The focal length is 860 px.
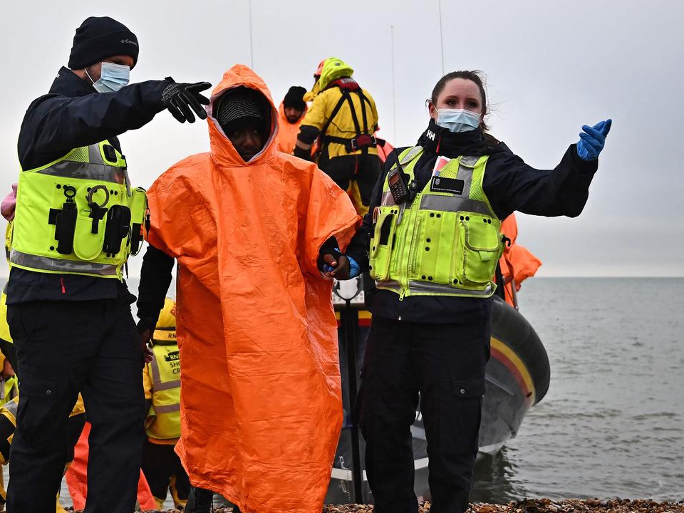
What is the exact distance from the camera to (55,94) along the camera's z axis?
348cm

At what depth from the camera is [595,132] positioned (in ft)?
10.8

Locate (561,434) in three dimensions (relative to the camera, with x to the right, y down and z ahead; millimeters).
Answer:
(3342, 2716, 13257)

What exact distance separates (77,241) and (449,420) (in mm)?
1710

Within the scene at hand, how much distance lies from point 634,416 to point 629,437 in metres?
2.46

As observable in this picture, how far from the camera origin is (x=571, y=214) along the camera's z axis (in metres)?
3.47

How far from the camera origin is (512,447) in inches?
478

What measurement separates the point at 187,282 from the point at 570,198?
1662 mm

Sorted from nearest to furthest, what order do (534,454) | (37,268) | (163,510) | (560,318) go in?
1. (37,268)
2. (163,510)
3. (534,454)
4. (560,318)

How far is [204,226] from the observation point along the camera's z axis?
12.0 feet

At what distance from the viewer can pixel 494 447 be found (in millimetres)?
9141

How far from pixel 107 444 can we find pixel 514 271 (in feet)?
19.9

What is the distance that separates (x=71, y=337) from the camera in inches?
132

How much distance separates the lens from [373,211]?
4.03 m

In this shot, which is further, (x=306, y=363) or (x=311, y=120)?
(x=311, y=120)

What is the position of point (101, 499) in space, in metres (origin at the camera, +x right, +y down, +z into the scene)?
(-0.96, 0.97, 3.36)

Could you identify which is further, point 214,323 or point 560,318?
point 560,318

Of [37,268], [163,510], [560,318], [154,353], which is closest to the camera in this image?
[37,268]

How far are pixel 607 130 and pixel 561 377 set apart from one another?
1854 cm

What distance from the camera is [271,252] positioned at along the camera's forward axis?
3607 millimetres

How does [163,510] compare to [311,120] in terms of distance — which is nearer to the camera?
[163,510]

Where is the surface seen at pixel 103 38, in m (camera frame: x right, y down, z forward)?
(-1.01, -0.93, 3.59)

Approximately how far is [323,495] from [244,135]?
5.15 feet
